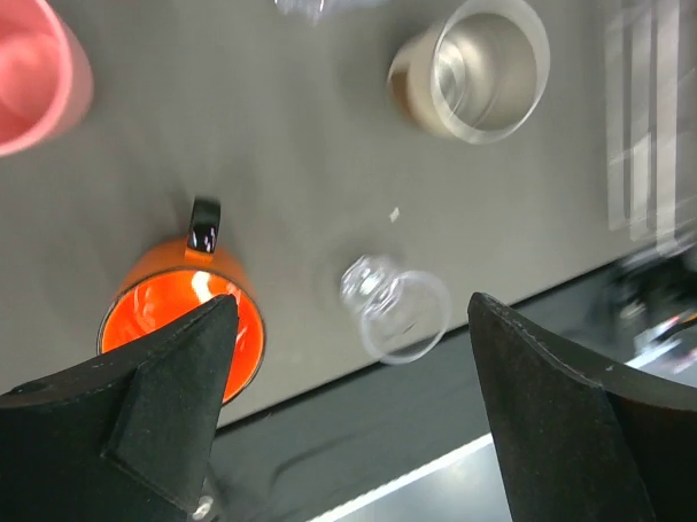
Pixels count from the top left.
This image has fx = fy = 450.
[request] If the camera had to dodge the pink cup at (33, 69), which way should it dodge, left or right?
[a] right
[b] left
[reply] [a] right
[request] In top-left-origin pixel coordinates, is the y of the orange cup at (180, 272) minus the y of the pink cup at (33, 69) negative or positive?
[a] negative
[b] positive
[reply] [b] positive
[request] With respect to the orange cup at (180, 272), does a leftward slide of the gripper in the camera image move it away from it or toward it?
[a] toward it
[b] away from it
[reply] [a] toward it
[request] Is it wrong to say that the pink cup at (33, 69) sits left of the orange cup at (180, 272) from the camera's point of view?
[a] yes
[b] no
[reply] [b] no
